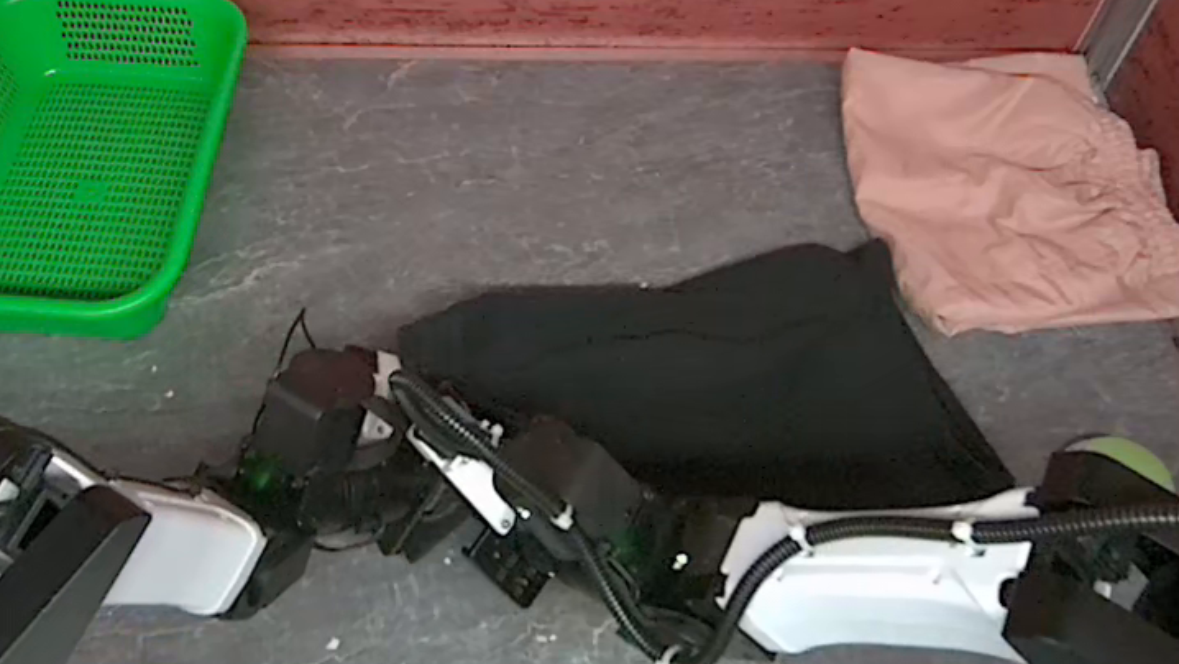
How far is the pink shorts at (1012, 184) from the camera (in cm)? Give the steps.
Edge pixels: (866, 197), (1159, 171)
Real size: about 27.1 cm
Size in pixels = sqrt((1159 - 866)^2 + (197 - 171)^2) = 294 px
Focal length: about 1190 px
Depth = focal length * real size / size in pixels = 1190 * 27.1 / 294 = 109.7 cm
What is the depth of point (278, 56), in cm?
124.0
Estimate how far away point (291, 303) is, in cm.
104.7
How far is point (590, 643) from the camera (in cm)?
86.0
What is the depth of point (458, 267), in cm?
107.1
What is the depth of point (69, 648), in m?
0.501
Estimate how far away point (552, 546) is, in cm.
68.7
